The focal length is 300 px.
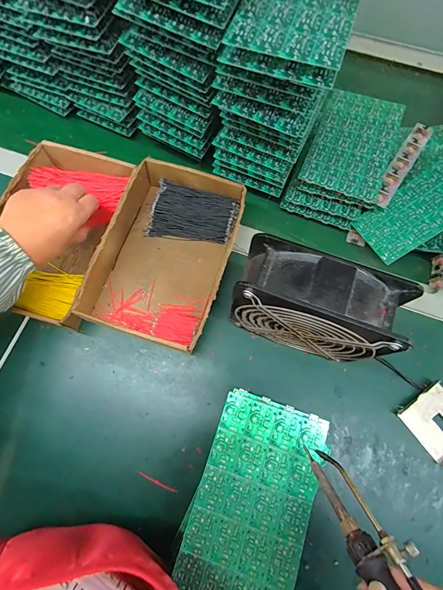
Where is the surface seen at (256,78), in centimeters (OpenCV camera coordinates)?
(3.6, -22.4, 31.1)

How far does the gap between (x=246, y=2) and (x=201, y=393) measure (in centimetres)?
40.6

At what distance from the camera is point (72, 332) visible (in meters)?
0.379

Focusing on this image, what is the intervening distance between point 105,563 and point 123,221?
1.136ft

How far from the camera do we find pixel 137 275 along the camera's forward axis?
400mm

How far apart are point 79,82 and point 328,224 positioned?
0.424m

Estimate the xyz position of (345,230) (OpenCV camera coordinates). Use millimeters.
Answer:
(182, -94, 438)

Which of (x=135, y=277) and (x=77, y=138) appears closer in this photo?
(x=135, y=277)

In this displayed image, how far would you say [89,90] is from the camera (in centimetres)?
45.1

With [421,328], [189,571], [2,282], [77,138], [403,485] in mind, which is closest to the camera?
[189,571]

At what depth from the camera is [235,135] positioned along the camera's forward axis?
15.55 inches

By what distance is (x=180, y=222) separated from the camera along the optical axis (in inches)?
16.31

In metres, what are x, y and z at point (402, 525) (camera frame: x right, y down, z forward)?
(0.195, 0.249, 0.325)

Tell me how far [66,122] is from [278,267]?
0.472 m

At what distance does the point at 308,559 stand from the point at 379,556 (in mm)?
160

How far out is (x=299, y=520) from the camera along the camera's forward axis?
27.6 centimetres

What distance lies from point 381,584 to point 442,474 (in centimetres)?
22.0

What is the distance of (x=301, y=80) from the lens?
0.272 metres

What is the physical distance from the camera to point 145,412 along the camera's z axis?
352 mm

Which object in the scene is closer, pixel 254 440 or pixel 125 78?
pixel 254 440

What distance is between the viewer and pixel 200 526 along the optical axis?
274 mm

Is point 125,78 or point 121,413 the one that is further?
point 125,78

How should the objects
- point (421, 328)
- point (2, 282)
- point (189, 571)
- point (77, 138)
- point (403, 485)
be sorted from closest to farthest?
1. point (189, 571)
2. point (2, 282)
3. point (403, 485)
4. point (421, 328)
5. point (77, 138)
